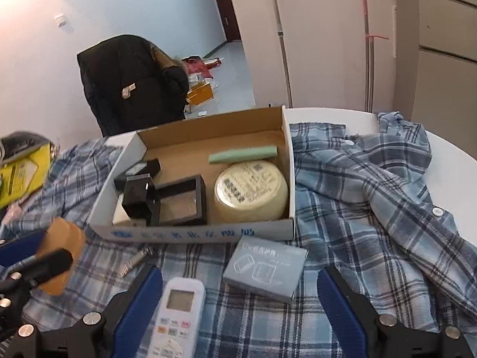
Question: Quick check: width of the grey-blue packet?
[1] 0.111 m [2] 0.063 m
Answer: 2

Question: How far back from the lens is the open cardboard box?
[1] 0.240 m [2] 0.871 m [3] 0.457 m
Answer: 1

Question: What distance is the black jacket from the camera at?
[1] 1.226 m [2] 2.420 m
Answer: 1

Question: Planning a pinch grasp on the round cream tin: how wide is it?
[1] 0.014 m [2] 0.069 m [3] 0.032 m [4] 0.150 m
Answer: 2

Question: What's the range from the camera to the green bar?
[1] 0.251 m [2] 0.468 m [3] 0.135 m [4] 0.072 m
Answer: 1

Question: Could you figure out which of the white remote control and the blue plaid shirt is farther away?
[1] the blue plaid shirt [2] the white remote control
Answer: 1

